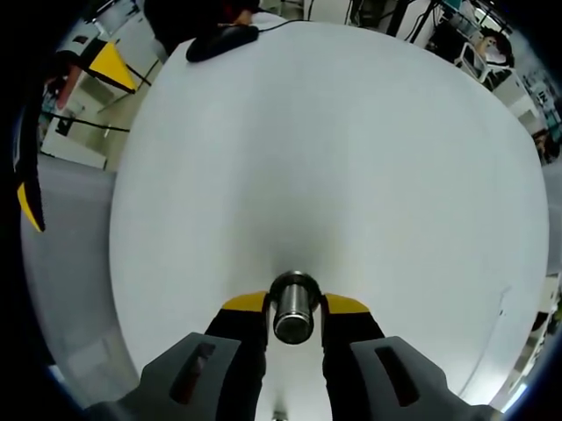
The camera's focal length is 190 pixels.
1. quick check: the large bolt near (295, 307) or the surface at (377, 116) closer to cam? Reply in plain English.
In this photo, of the large bolt near (295, 307) and the surface at (377, 116), the one closer to the camera is the large bolt near (295, 307).
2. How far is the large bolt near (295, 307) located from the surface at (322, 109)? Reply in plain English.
Between the large bolt near (295, 307) and the surface at (322, 109), the distance is 0.165 m.
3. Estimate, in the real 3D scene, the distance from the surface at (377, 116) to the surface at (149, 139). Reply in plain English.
A straight line from the surface at (377, 116) to the surface at (149, 139) would be 0.252 m long.
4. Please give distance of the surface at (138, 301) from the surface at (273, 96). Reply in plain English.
Going straight from the surface at (138, 301) to the surface at (273, 96) covers 0.263 m.
